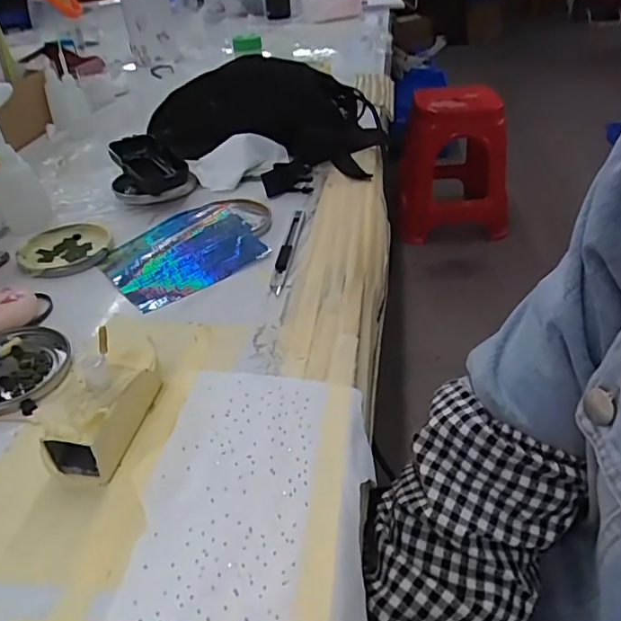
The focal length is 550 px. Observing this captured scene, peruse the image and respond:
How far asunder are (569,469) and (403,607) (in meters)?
0.11

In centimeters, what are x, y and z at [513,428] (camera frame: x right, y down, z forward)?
(11.1, 6.4, 29.8)

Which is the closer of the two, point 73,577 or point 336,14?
point 73,577

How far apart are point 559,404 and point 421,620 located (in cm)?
13.3

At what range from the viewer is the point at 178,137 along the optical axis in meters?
0.74

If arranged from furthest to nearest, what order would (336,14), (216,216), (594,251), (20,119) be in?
(336,14) → (20,119) → (216,216) → (594,251)

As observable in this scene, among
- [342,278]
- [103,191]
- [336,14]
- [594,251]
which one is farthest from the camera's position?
[336,14]

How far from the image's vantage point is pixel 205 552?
0.832 ft

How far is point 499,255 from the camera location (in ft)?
6.74

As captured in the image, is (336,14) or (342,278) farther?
(336,14)

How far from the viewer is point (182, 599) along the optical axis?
0.774 ft

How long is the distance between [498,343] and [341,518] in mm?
137

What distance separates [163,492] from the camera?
0.928 ft

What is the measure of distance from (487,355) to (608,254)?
3.95 inches

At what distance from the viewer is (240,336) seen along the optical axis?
381 mm

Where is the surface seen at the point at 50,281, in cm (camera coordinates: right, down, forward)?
(-22.0, -2.4, 46.1)

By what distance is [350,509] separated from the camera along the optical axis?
27.0cm

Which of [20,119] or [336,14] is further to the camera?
[336,14]

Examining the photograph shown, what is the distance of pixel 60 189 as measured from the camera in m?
0.61

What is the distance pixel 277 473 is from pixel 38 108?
71.4cm

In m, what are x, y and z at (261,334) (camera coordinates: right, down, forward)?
(-0.035, 0.017, 0.383)

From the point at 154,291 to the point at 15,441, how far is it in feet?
0.50

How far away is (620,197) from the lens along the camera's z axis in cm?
23.8
